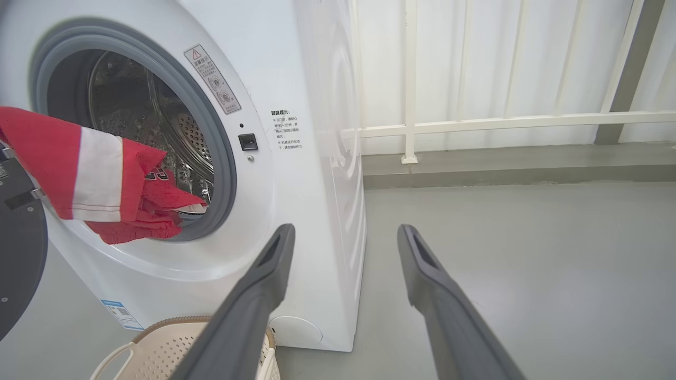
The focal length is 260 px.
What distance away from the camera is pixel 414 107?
111.9 cm

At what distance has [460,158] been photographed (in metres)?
1.21

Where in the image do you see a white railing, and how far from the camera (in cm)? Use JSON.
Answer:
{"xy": [475, 124], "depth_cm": 113.3}

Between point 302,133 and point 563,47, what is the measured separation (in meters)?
1.25

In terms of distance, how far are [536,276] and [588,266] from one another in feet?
0.50

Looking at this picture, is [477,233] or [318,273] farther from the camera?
[477,233]

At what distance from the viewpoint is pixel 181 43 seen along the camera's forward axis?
29.7 cm

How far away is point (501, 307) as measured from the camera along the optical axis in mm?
608

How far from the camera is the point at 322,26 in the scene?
1.115 feet

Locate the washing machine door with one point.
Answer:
(16, 264)

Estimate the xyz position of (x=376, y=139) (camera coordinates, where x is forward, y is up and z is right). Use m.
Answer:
(1.296, 0.359, 0.198)

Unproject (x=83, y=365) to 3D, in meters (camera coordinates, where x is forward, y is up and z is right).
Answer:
(0.618, -0.389, -0.633)

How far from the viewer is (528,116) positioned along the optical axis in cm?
109.8

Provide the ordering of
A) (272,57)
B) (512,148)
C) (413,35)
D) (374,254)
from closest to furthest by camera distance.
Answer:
1. (272,57)
2. (374,254)
3. (413,35)
4. (512,148)

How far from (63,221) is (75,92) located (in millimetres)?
239

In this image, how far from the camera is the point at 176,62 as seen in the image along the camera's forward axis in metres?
0.31

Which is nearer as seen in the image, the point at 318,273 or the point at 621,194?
the point at 318,273

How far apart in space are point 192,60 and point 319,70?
15.2 centimetres

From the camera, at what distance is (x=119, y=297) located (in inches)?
22.77
